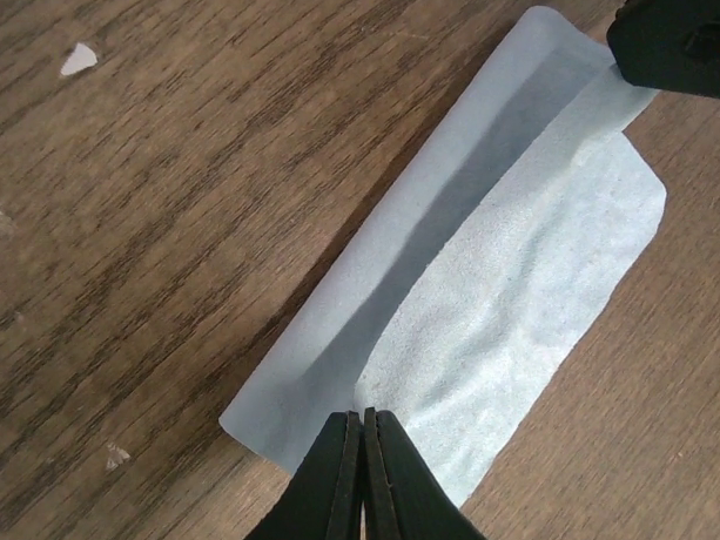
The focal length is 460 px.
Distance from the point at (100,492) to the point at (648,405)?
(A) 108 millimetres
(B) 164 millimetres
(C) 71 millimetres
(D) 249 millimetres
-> (B)
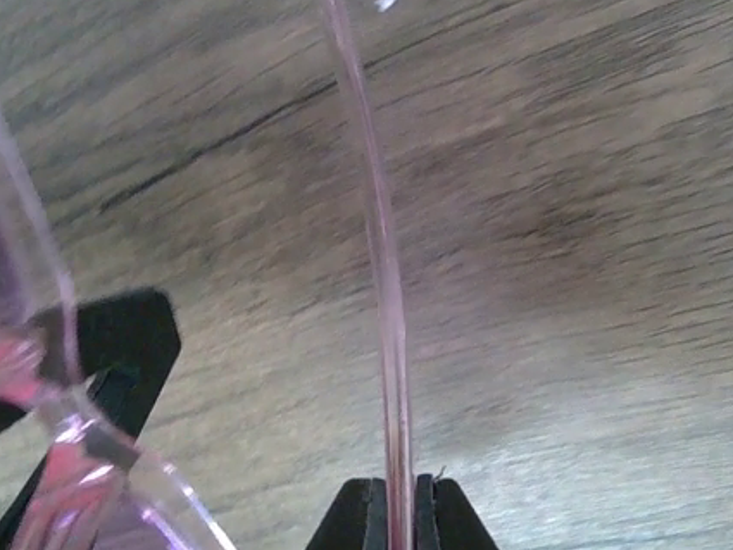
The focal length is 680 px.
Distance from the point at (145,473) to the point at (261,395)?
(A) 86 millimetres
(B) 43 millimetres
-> (B)
